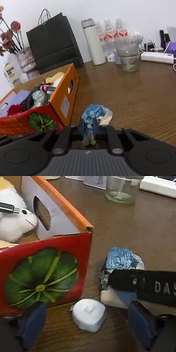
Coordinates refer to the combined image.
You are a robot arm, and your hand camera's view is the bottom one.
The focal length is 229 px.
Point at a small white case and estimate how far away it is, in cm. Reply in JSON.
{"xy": [89, 314], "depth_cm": 17.8}
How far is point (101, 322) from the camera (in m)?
0.18
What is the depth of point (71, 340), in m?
0.16
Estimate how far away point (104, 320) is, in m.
0.18
